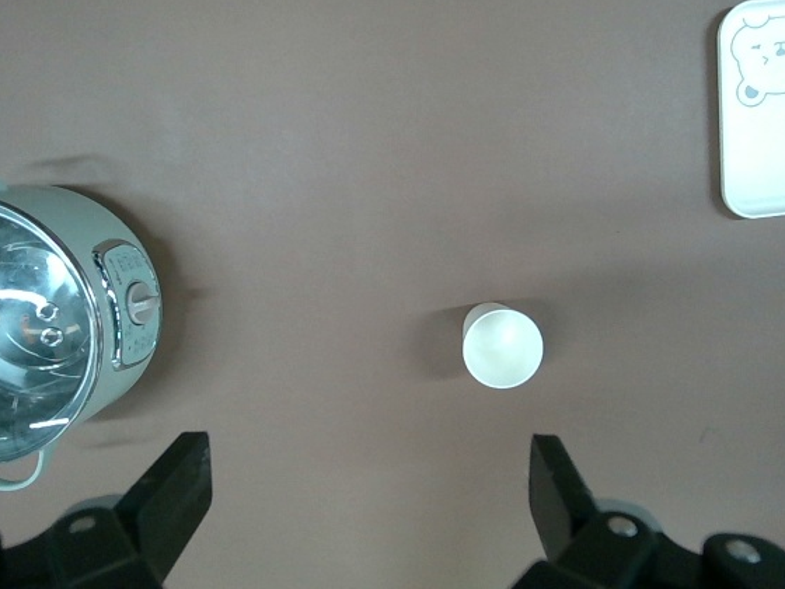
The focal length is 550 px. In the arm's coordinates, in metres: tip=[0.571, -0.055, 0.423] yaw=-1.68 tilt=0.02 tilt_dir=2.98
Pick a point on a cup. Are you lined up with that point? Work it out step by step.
Cup: at (501, 340)
Spot straight below the gripper: (395, 275)
Error right in the image ≈ 0.099 m
Error up in the image ≈ -0.051 m
Image right, in the arm's axes = (cos(yaw), sin(yaw)) = (cos(-1.68), sin(-1.68)) = (-0.109, -0.994)
Image up, in the arm's axes = (-sin(yaw), cos(yaw)) = (0.994, -0.109)
Move = error right × image right + error up × image up = 0.099 × (-0.109, -0.994) + (-0.051) × (0.994, -0.109) = (-0.061, -0.093) m
Goal = tip + move = (0.571, -0.055) + (-0.061, -0.093) = (0.510, -0.148) m
Length of the move = √((-0.061)² + (-0.093)²) = 0.111 m
Lined up (within 0.02 m)? 0.111 ≥ 0.02, so no
